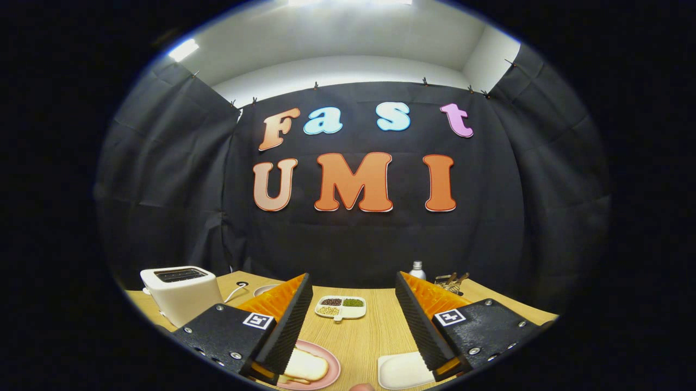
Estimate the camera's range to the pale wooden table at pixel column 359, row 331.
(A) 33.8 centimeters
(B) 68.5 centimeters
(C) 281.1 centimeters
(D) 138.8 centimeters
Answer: A
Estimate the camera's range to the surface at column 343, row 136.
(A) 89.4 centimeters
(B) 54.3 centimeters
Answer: A
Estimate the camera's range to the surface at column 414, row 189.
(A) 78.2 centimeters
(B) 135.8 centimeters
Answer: A
